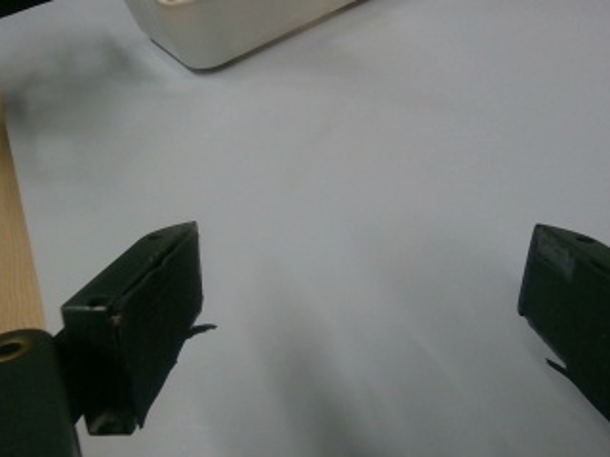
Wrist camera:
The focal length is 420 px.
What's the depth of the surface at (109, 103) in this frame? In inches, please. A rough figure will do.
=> 12
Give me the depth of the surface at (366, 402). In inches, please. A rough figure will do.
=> 5
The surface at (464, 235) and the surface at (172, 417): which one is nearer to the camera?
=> surface at (172, 417)
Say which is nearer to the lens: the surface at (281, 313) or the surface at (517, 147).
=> surface at (281, 313)
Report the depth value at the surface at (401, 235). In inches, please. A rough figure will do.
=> 7
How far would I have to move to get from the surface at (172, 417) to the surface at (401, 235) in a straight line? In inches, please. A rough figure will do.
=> 4
